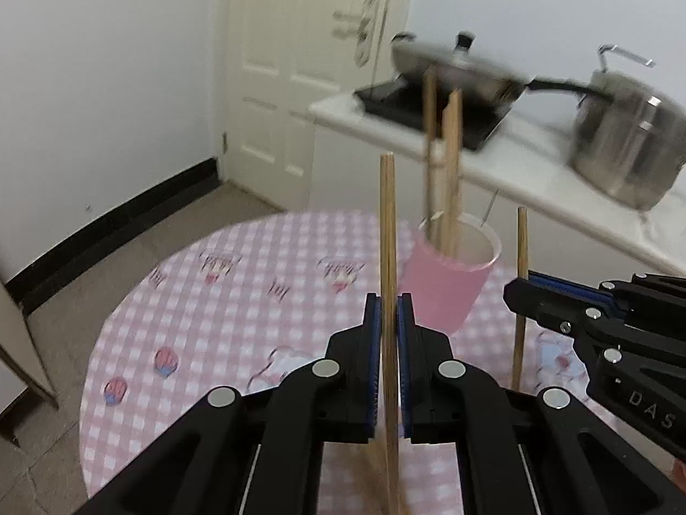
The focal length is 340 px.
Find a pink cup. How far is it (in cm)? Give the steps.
Position in the image: (442, 285)
Edge pixels: (411, 252), (481, 289)
Size in pixels = √((481 − 411)² + (289 − 252)²) = 79 px
Actual size ≈ 7.4 cm
Distance = focal length × actual size ÷ size in pixels = 340 × 7.4 ÷ 79 = 31.8 cm
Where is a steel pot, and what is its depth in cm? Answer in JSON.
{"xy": [633, 142], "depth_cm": 49.6}
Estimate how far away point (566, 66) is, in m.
0.766
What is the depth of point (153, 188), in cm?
135.0
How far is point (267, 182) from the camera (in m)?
1.565
